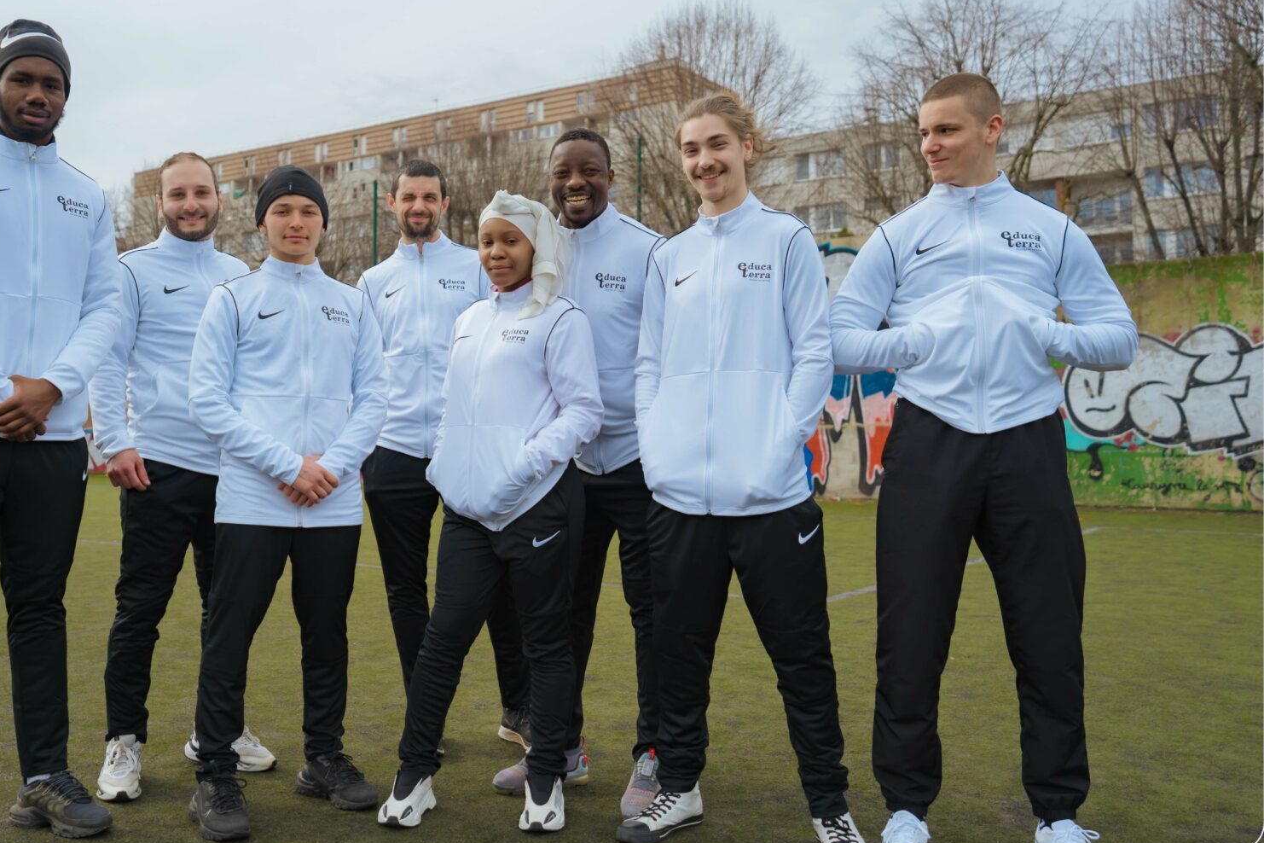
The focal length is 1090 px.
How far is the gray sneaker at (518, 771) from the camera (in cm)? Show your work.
Edges: (494, 789), (588, 759)
Actual size across the line of sight ≈ 34.3 cm
Size in the image = √((588 - 494)² + (789 - 759)²) = 99 px
Distance from the camera = focal length × actual size / size in the image = 1090 × 34.3 / 99 = 377.6 cm
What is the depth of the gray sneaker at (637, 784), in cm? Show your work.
Edges: (654, 749), (629, 818)
Actual size across the line of sight ≈ 23.7 cm
Size in the image = √((654 - 629)² + (818 - 749)²) = 73 px
Distance from the camera = focal length × actual size / size in the image = 1090 × 23.7 / 73 = 353.9 cm
